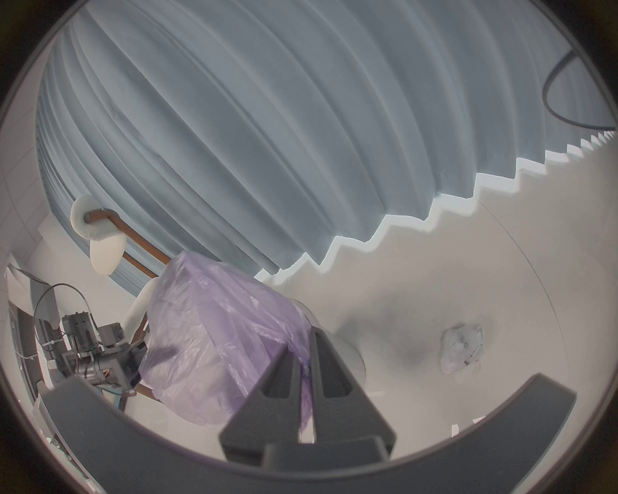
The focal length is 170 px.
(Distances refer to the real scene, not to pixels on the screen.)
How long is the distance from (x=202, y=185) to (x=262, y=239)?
0.967 feet

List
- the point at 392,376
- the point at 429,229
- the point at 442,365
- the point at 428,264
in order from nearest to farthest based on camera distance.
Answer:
the point at 442,365 → the point at 392,376 → the point at 428,264 → the point at 429,229

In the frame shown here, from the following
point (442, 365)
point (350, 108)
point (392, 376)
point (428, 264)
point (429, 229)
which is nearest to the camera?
point (442, 365)

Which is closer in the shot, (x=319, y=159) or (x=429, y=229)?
(x=319, y=159)

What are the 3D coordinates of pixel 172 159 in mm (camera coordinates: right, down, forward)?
(-447, -294, 412)

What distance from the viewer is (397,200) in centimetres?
48.8

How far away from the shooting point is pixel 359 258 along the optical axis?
57.3cm

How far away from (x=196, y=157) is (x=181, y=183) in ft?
0.343

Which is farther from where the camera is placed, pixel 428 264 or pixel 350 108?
pixel 428 264

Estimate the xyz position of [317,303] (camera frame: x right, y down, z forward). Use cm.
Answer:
(2.9, 18.5, 55.8)

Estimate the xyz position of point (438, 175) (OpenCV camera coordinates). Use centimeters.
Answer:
(41.1, -23.3, 42.0)

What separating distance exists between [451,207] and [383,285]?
359mm

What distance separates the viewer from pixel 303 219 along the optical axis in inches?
22.49

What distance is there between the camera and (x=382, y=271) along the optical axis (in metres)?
0.482

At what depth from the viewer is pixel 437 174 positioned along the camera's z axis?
0.418 m

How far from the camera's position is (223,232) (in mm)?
598

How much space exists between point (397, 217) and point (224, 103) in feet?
2.205

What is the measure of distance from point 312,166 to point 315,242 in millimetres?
275

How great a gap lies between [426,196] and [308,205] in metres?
0.390

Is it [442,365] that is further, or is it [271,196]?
[271,196]

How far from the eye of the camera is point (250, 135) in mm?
425

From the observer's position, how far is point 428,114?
296 millimetres

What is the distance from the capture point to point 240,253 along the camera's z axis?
0.771 meters
